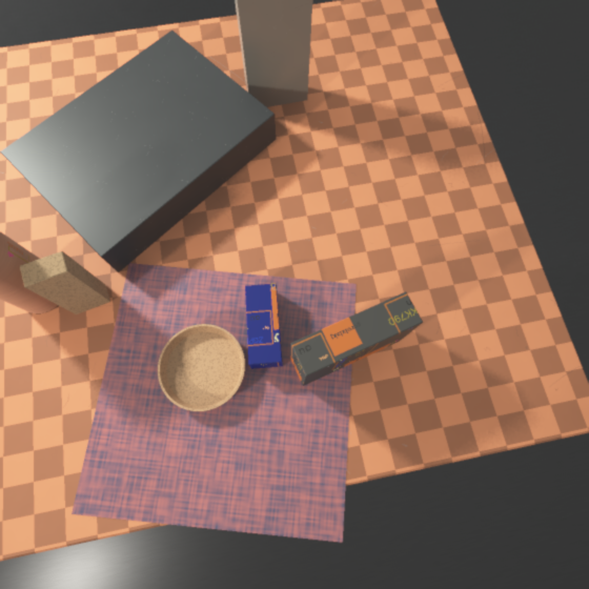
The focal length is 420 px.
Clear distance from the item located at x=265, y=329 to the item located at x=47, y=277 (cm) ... 14.9
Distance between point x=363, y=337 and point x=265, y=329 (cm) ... 10.6
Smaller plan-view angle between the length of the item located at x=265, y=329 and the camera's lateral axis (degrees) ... 85
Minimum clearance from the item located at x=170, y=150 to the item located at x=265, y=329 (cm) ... 12.1
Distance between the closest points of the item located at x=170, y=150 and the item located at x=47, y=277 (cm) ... 1.8
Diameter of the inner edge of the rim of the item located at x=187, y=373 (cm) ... 8.3
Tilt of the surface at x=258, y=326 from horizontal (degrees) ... 0
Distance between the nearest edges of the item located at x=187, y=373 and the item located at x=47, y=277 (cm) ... 8.6
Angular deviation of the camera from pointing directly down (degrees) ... 18
